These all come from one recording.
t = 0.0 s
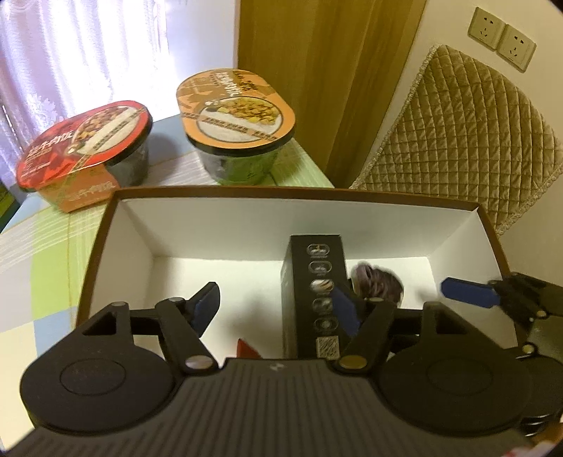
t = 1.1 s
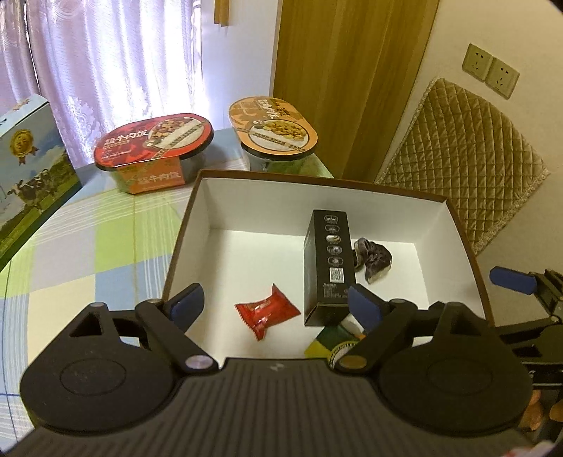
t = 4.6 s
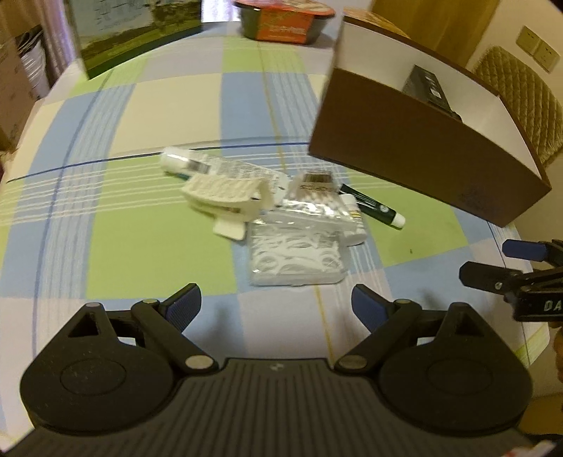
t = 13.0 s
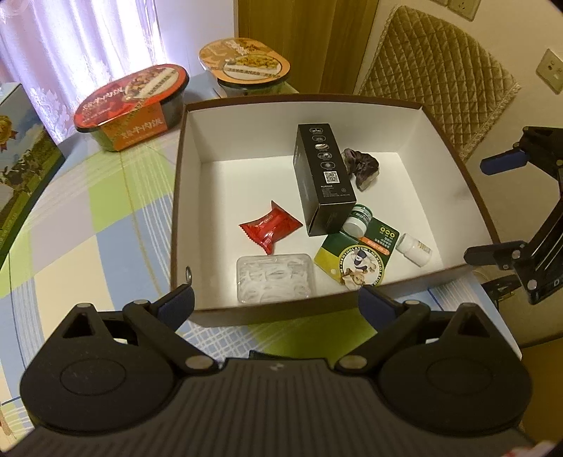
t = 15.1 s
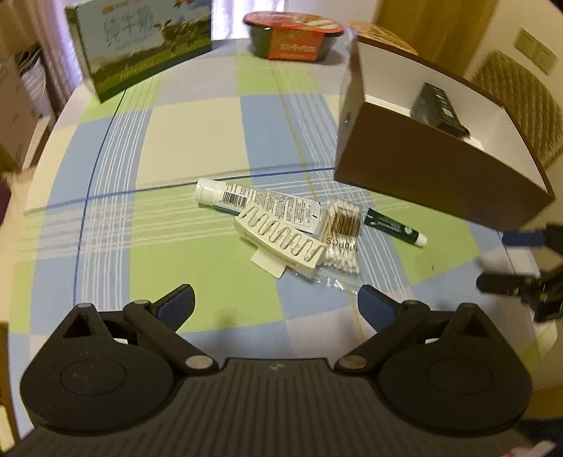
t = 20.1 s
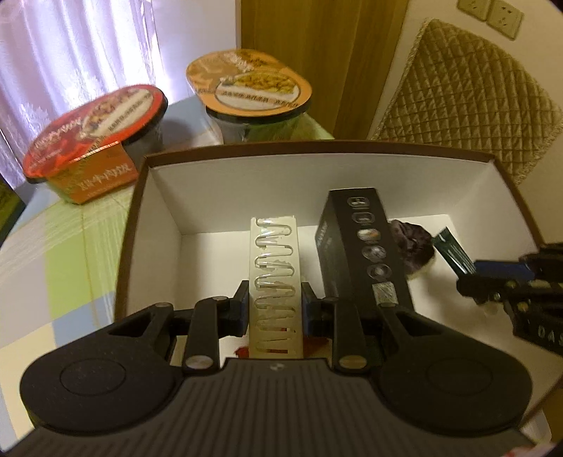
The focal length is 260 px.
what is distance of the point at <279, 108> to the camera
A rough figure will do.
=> The point at <279, 108> sits about 249 millimetres away.
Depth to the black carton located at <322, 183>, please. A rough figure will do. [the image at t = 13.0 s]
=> It's 277 millimetres away.
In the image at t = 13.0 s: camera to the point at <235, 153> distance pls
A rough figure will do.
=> 374 millimetres.
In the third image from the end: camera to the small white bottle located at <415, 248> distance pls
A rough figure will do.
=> The small white bottle located at <415, 248> sits about 305 millimetres away.
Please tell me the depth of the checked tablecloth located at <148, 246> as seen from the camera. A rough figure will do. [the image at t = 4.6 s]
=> Close to 225 millimetres.
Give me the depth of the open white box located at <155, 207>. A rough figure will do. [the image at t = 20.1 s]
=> It's roughly 186 millimetres from the lens.
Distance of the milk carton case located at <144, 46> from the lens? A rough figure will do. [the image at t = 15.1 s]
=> 344 millimetres from the camera.
